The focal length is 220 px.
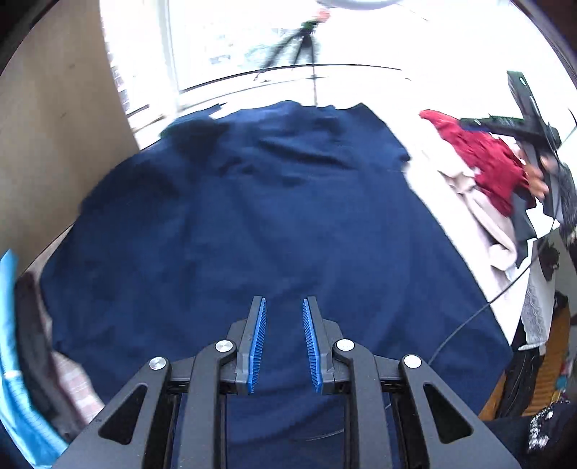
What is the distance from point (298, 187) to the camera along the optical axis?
0.270 meters

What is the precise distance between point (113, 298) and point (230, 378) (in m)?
0.201

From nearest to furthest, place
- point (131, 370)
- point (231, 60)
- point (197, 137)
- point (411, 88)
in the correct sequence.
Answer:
1. point (131, 370)
2. point (197, 137)
3. point (231, 60)
4. point (411, 88)

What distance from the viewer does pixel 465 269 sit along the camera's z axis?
0.259m

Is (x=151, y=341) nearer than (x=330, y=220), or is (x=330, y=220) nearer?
(x=151, y=341)

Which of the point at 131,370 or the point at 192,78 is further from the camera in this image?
the point at 192,78

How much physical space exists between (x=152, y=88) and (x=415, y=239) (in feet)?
1.574

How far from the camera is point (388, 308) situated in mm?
222

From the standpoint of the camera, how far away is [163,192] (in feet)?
0.753

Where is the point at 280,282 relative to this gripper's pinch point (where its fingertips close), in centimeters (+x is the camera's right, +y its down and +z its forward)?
(-0.5, 0.3, 8.7)

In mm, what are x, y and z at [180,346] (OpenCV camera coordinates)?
(-99, 96, 176)

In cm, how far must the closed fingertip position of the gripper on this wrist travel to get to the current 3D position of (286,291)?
8.5

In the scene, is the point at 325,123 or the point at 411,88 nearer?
the point at 325,123

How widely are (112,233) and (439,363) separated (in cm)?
42.8

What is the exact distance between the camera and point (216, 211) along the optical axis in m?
0.236

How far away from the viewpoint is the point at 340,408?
168mm

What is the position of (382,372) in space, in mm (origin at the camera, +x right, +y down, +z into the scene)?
(34, 45, 63)

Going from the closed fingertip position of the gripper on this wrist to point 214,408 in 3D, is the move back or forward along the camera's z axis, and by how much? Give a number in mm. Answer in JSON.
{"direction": "back", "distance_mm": 84}

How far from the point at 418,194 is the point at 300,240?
0.232 meters

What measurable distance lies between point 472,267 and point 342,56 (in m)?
0.648

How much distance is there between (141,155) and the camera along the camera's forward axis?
22.3 cm

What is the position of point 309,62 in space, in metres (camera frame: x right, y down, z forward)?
(0.062, -0.486, 0.444)

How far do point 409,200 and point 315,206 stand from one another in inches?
5.78

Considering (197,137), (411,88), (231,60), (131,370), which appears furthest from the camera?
(411,88)

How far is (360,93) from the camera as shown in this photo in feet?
1.485

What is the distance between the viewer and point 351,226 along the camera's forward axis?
0.257 meters

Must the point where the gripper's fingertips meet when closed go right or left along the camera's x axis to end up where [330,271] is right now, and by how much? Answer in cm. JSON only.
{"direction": "right", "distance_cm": 4.7}
